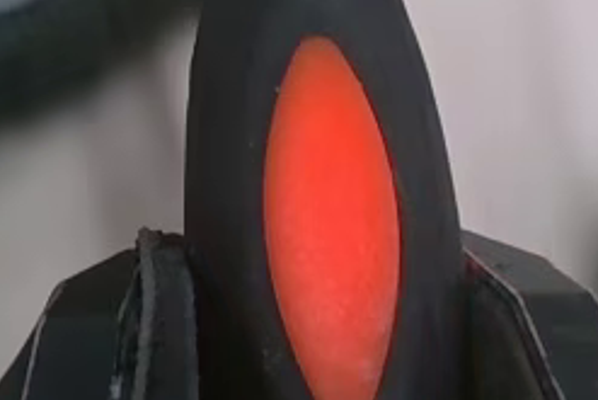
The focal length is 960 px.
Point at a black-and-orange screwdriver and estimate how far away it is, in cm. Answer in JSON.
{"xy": [320, 216], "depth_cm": 7.7}
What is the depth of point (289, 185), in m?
0.078
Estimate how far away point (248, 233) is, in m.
0.078
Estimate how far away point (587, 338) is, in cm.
7.1
